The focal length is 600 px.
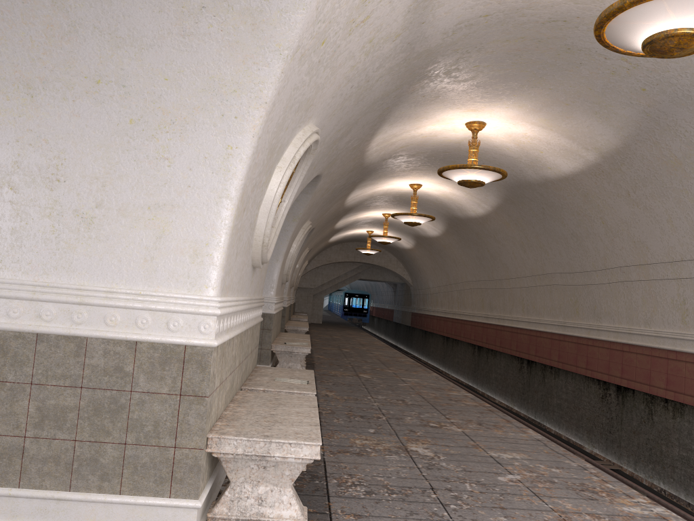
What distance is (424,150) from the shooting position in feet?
34.2

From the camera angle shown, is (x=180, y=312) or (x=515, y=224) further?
(x=515, y=224)

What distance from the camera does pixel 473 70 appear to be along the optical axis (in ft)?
21.8

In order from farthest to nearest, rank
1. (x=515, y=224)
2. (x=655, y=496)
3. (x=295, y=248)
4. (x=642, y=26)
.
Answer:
(x=515, y=224)
(x=295, y=248)
(x=655, y=496)
(x=642, y=26)

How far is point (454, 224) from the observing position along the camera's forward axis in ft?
53.4

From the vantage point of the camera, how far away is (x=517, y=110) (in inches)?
317

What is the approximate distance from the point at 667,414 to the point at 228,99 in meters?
8.07

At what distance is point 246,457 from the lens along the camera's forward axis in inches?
126

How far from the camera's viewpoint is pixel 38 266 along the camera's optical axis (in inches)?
122

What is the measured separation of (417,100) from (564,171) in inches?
134

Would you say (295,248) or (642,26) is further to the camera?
(295,248)

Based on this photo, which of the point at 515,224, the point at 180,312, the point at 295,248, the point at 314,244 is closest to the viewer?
the point at 180,312

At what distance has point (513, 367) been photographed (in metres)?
14.8

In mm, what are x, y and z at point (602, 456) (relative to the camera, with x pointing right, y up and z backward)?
(4264, -3270, -10017)

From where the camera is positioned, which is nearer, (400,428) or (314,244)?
(400,428)

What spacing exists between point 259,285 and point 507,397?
10.8 meters

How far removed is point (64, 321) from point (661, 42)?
3.96m

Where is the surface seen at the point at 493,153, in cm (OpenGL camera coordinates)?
(248, 180, -1015)

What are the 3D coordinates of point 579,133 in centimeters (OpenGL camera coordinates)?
(312, 171, -809)

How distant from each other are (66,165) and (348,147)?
16.1ft

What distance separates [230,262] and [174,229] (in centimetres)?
41

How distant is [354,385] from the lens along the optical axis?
9078mm

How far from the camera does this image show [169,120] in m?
3.05
